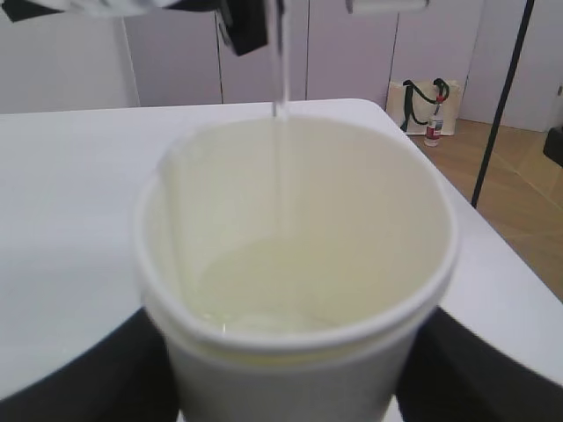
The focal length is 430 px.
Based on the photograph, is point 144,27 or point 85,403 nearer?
point 85,403

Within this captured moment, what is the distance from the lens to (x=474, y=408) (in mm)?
67

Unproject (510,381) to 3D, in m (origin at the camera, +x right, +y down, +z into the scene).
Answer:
(0.037, 0.030, 0.071)

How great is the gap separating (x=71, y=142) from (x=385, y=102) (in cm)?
200.6

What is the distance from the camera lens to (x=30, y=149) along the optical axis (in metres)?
0.381

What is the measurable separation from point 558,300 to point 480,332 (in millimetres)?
55

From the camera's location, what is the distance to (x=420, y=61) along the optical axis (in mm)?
2137

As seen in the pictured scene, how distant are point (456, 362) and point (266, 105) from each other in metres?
0.431

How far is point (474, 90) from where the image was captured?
88.50 inches

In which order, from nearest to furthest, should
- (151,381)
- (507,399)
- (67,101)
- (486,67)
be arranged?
(507,399)
(151,381)
(67,101)
(486,67)

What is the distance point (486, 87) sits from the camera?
2.215 meters

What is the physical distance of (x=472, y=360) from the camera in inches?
3.07

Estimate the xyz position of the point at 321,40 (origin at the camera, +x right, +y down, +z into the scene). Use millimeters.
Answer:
(182, -715, 1982)

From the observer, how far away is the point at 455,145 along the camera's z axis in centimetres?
210.6

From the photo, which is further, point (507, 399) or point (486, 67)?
point (486, 67)

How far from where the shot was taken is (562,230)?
150.2 centimetres

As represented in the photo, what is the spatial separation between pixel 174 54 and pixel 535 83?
1720mm

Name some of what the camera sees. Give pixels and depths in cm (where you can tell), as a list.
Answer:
- black pole [501, 105]
- bag [427, 100]: 217.0 cm
- cup [299, 360]
